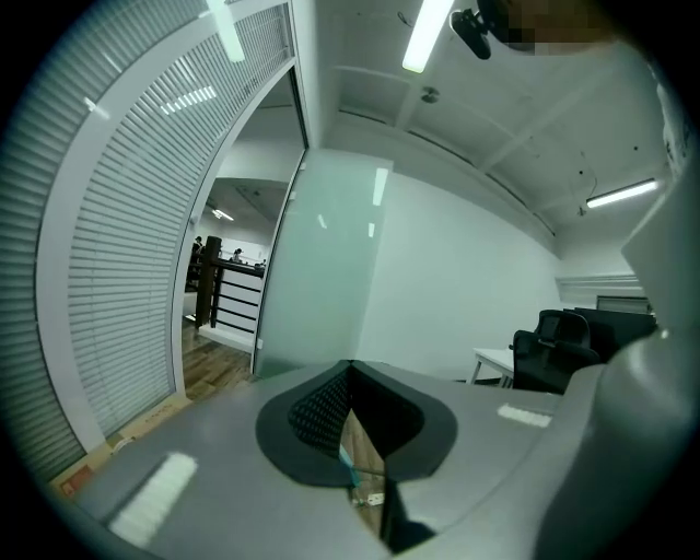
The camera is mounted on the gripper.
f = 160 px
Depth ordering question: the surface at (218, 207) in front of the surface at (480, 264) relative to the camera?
No
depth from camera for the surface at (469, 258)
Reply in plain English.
It's about 5.9 ft away.
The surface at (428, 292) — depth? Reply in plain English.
I'd say 5.7 ft.
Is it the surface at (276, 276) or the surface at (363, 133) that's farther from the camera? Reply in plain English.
Looks like the surface at (363, 133).
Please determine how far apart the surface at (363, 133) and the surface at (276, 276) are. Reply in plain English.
7.6 ft or so.
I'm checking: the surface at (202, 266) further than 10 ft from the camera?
No
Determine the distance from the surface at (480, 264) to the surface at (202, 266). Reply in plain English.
I'd say 12.1 ft.
